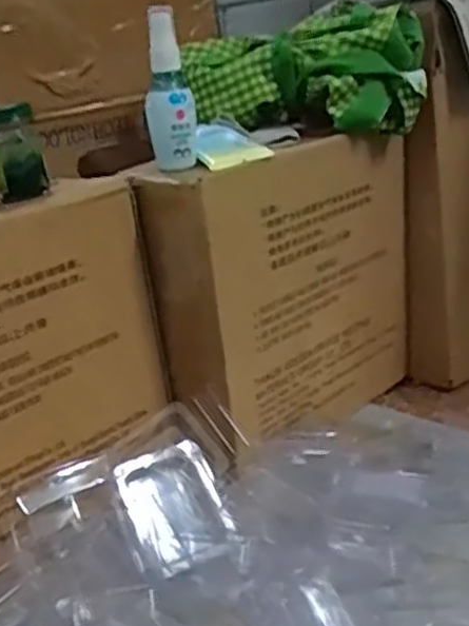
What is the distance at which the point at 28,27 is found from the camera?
2.609 feet

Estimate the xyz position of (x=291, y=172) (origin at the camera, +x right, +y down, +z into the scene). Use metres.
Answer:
(0.048, -0.119, 0.692)

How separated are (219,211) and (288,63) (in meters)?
0.197

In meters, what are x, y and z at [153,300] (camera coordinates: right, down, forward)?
(-0.070, -0.010, 0.680)

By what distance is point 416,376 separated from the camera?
0.867 meters

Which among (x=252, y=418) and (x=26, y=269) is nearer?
(x=26, y=269)

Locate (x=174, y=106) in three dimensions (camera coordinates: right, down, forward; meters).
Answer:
(-0.048, -0.163, 0.648)

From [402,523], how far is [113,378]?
0.257 m

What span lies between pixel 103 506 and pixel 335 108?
1.306 feet

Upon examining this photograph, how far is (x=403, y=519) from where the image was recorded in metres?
0.583

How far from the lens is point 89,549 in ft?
1.876

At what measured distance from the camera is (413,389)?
874 mm

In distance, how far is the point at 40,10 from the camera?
800 millimetres

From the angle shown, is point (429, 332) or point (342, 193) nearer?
point (342, 193)

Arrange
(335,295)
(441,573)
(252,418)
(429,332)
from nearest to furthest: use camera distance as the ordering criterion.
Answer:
(441,573)
(252,418)
(335,295)
(429,332)

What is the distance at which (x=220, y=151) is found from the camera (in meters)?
0.683

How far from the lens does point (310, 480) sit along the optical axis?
1.993ft

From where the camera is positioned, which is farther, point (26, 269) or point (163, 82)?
point (163, 82)

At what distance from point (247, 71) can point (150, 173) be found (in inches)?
5.85

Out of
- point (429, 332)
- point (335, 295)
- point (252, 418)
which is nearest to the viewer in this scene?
point (252, 418)

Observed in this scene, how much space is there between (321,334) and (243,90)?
23.7 centimetres

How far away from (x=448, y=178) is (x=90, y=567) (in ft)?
1.648

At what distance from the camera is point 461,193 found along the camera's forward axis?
809mm
